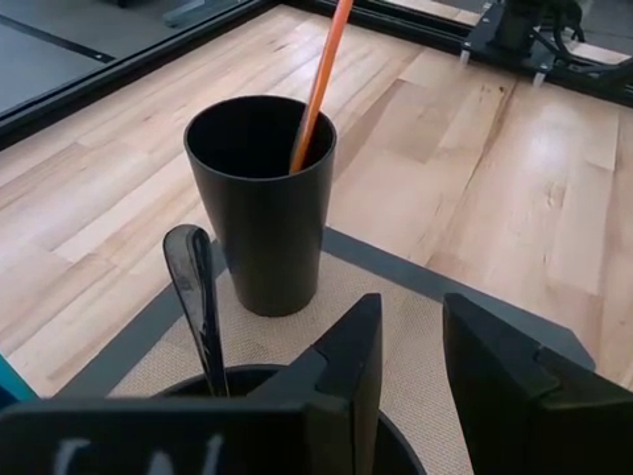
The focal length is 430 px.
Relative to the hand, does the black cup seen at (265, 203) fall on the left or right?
With respect to the fingers, the black cup seen at (265, 203) is located on the left.
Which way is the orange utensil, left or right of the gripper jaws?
Horizontally, the orange utensil is offset from the gripper to the left.
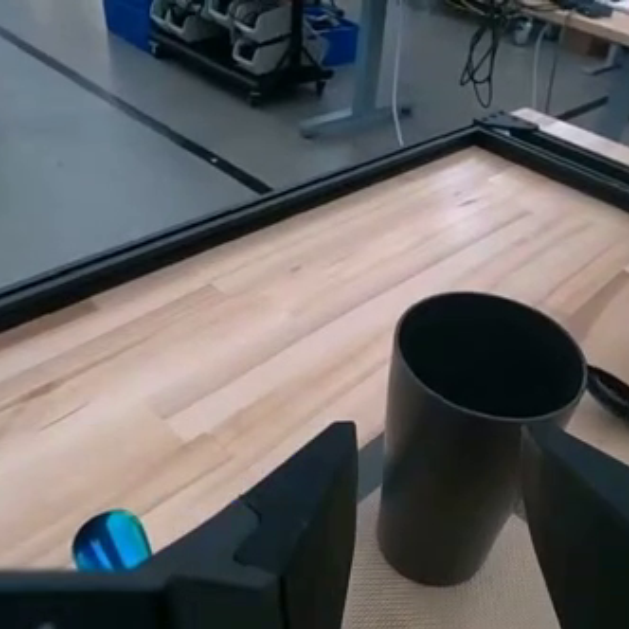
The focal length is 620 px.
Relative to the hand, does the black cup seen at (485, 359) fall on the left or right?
With respect to the fingers, the black cup seen at (485, 359) is located on the right.
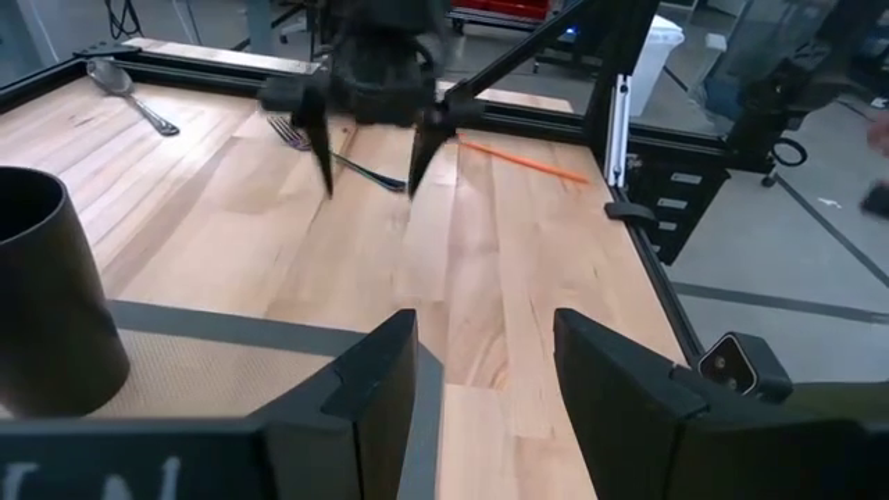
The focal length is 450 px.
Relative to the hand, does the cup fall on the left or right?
With respect to the fingers, the cup is located on the left.
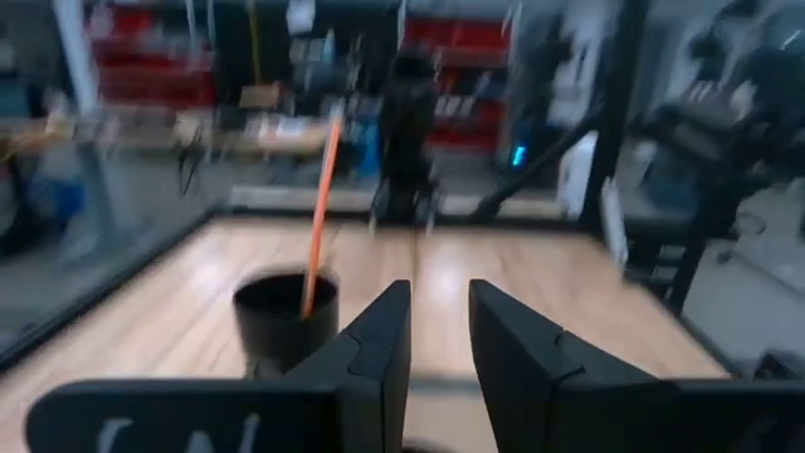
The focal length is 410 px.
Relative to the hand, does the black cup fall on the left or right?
With respect to the fingers, the black cup is located on the left.
